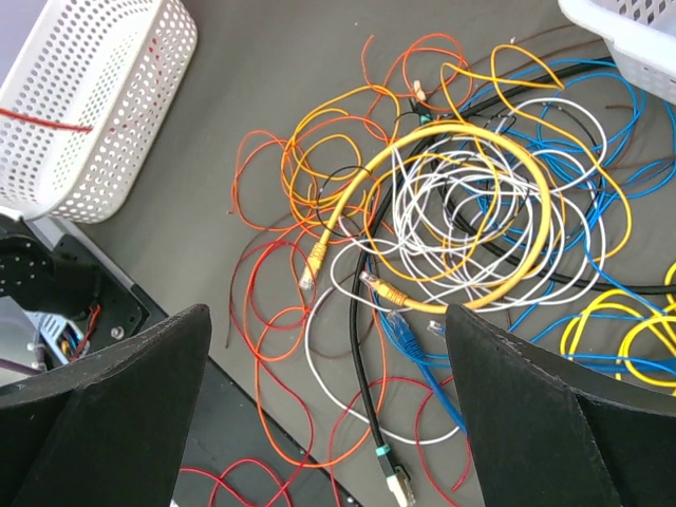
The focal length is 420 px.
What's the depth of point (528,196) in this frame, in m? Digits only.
0.312
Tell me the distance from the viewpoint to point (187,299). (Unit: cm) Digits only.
43.9
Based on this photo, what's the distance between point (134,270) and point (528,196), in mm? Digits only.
423
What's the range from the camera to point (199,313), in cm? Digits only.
13.4
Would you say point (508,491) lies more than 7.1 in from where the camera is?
no
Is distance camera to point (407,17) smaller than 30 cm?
no
